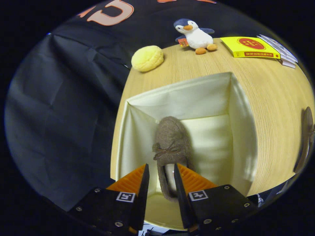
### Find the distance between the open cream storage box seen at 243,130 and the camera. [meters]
roughly 0.119 meters

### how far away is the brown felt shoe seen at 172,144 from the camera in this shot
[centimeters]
roughly 22.4 centimeters

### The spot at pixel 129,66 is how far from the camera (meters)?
roughly 0.861 meters

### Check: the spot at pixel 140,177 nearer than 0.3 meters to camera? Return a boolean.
true

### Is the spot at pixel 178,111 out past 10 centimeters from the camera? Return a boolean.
true

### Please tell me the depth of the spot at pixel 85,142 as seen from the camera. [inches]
roughly 23.2 inches

